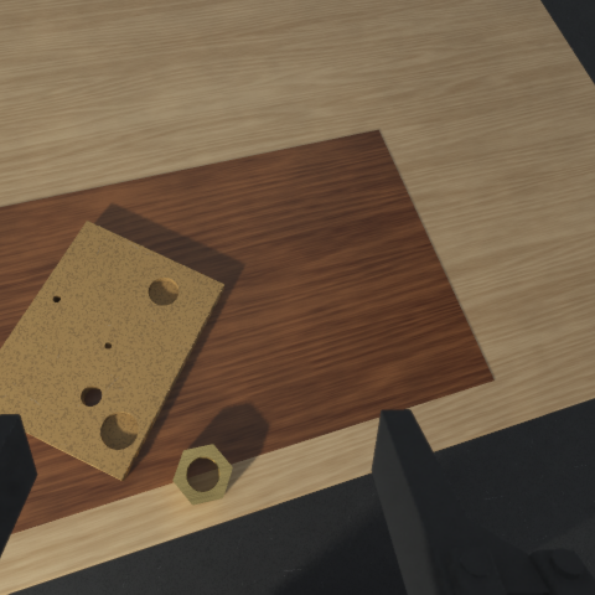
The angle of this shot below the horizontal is 67 degrees.
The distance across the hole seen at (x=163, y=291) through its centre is 2.5 cm.
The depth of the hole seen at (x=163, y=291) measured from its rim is 0.7 cm.
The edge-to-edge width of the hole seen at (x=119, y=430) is 2.8 cm.
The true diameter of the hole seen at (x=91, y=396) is 1.6 cm.
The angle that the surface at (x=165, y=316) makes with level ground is 0 degrees.
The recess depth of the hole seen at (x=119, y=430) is 0.7 cm.
